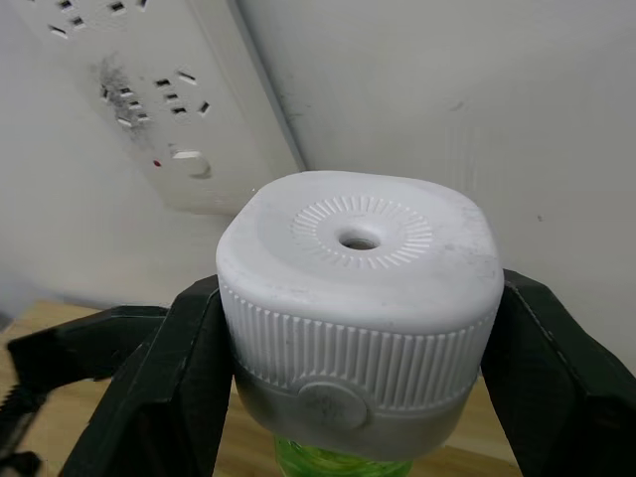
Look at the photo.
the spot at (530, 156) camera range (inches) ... 6
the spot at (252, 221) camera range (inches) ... 3
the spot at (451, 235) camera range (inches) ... 3
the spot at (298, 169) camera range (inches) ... 7
